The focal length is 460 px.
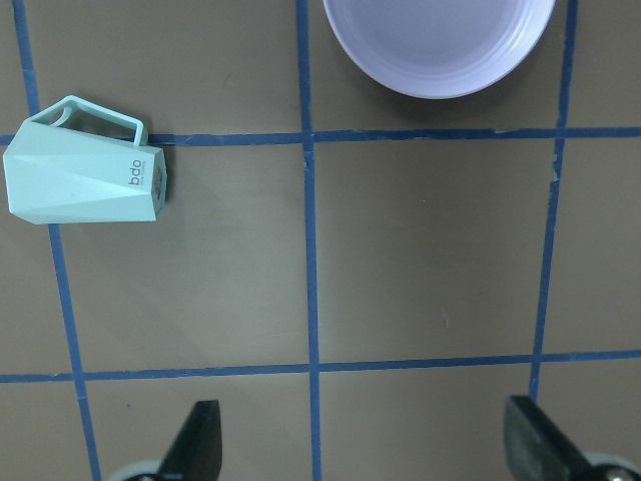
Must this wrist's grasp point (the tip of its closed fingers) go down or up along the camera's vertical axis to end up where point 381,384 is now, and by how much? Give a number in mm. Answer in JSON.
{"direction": "down", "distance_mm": 96}

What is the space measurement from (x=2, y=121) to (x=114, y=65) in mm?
114

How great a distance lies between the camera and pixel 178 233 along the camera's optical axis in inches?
17.66

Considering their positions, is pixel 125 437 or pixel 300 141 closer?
pixel 300 141

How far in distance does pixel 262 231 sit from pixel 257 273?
43 millimetres

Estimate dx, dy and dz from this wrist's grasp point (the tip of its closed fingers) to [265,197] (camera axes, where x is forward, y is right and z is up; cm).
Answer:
(28.4, -6.7, 10.0)

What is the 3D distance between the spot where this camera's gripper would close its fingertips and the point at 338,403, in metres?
0.365

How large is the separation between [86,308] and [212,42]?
0.928 feet

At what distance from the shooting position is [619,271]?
48.4 centimetres

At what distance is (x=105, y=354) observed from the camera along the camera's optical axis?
475mm

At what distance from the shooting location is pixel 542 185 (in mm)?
456

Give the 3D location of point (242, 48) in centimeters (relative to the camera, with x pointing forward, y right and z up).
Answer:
(40.9, -7.1, 17.1)

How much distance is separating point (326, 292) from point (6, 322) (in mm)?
320

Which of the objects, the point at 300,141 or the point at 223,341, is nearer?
the point at 300,141

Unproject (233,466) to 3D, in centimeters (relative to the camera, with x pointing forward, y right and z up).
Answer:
(51.8, -10.0, -25.0)

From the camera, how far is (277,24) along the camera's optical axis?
0.406 meters

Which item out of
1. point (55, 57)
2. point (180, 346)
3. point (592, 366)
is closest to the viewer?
point (55, 57)

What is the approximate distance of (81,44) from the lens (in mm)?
401

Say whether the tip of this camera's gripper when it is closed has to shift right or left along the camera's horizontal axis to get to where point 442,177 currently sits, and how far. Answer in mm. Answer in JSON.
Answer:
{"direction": "right", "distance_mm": 102}

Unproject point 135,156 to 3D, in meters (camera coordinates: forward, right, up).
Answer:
(0.375, -0.151, 0.069)

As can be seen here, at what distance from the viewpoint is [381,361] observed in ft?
1.625

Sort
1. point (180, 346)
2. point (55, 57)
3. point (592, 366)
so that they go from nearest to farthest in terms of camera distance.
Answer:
point (55, 57)
point (180, 346)
point (592, 366)

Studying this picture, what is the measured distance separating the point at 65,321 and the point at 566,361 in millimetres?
528

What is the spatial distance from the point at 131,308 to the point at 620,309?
1.674 feet

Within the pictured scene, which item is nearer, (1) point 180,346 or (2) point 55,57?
(2) point 55,57

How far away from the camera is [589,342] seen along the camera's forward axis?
1.652 feet

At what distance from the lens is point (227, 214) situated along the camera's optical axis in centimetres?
44.7
